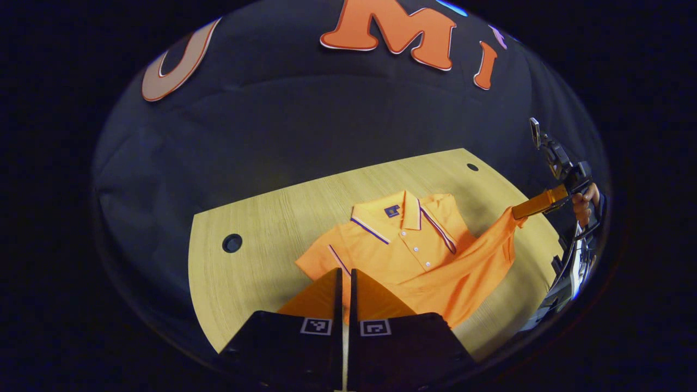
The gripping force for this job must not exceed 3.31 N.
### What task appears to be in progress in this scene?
A garment appears to be being handled on a table, possibly to straighten or fold it.

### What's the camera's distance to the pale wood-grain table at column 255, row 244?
33.0 centimetres

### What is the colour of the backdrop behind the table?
Black or very dark blue

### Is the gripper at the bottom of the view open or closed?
The gripper appears to be closed or very nearly closed.

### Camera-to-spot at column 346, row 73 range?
27.6 centimetres

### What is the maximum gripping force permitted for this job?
The maximum permitted gripping force is 3.31 N.

